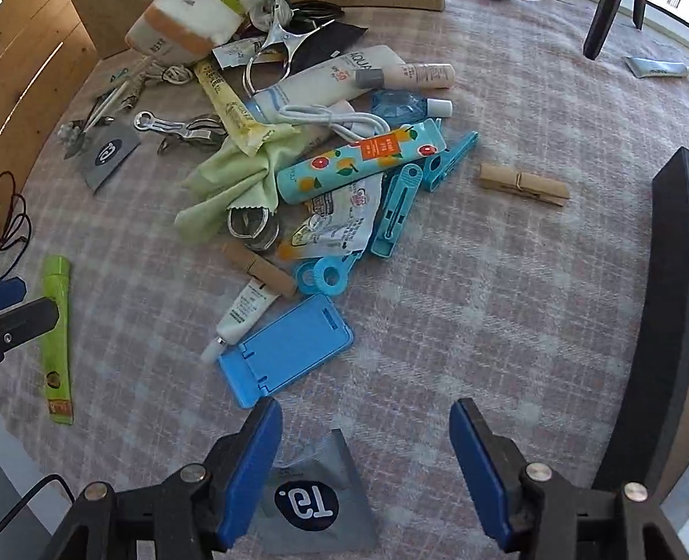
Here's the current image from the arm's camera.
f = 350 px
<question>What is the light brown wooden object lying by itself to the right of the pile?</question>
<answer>It is a wooden clothespin.</answer>
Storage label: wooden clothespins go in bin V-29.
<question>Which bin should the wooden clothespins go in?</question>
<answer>Bin V-29</answer>
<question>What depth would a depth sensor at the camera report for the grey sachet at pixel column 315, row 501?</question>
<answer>170 millimetres</answer>
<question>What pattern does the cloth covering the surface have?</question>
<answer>A plaid check pattern</answer>
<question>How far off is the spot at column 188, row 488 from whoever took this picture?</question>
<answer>66 millimetres</answer>
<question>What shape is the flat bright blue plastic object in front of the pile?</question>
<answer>It is roughly rectangular.</answer>
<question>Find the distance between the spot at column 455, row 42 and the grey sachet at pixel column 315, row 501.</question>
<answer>364 millimetres</answer>
